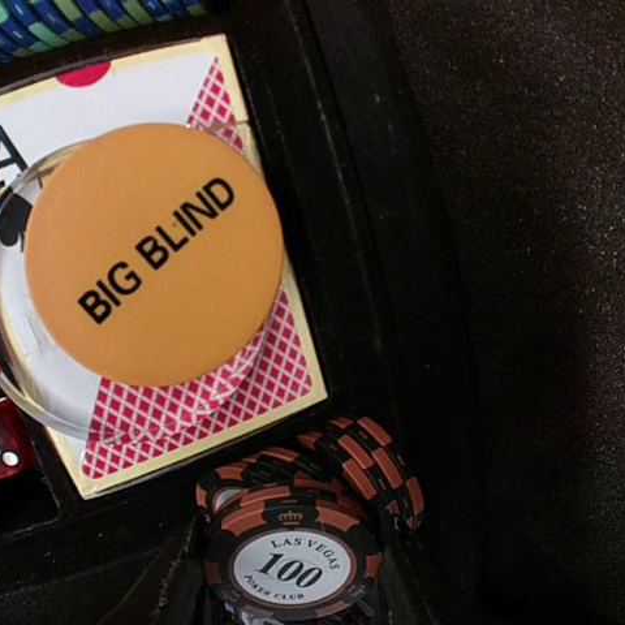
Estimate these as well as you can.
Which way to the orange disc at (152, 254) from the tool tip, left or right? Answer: left
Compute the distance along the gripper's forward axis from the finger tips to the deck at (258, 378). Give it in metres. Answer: 0.021 metres
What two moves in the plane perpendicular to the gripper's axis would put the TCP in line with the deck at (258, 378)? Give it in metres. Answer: 0.008 metres to the left, 0.031 metres up
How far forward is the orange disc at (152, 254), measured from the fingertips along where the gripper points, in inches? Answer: 0.4 inches
